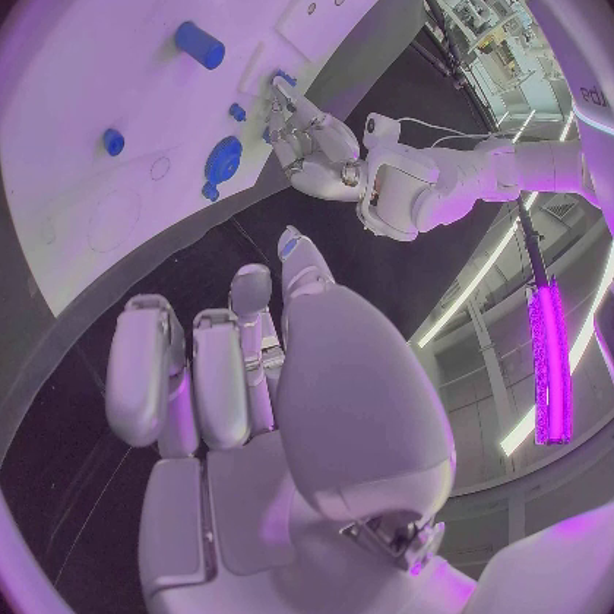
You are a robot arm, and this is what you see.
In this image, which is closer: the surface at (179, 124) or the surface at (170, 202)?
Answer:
The surface at (179, 124)
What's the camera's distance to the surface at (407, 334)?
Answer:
123.6cm
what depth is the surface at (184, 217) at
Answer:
24.7cm
